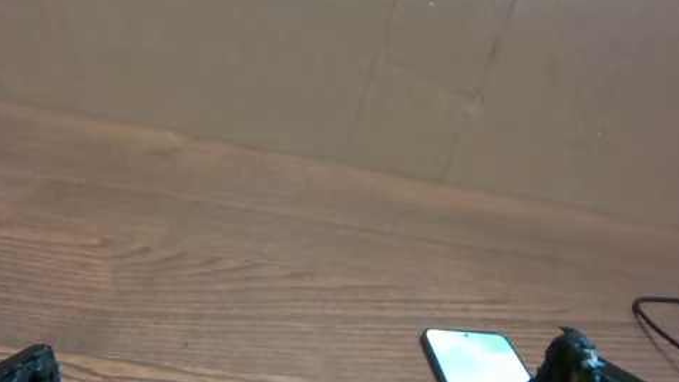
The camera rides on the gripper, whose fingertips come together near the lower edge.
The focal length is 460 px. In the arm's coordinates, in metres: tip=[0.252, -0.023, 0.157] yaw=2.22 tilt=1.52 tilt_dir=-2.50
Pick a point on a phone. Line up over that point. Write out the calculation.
Phone: at (479, 365)
Going straight down, the gripper lands: below the picture
Gap right in the picture: about 0.182 m
Gap up in the picture: about 0.176 m
Picture right, in the arm's axes = (cos(yaw), sin(yaw)) = (cos(2.22), sin(2.22)) = (-0.605, 0.797)
Picture up, in the arm's axes = (-sin(yaw), cos(yaw)) = (-0.797, -0.605)
Move = gap right * picture right + gap up * picture up = 0.182 * (-0.605, 0.797) + 0.176 * (-0.797, -0.605) = (-0.250, 0.039) m
New position = tip + move = (0.252, -0.023) + (-0.250, 0.039) = (0.002, 0.016) m
Distance to move = sqrt((-0.250)^2 + 0.039^2) = 0.253 m
Already lined up (within 0.02 m)? 0.253 >= 0.02, so no
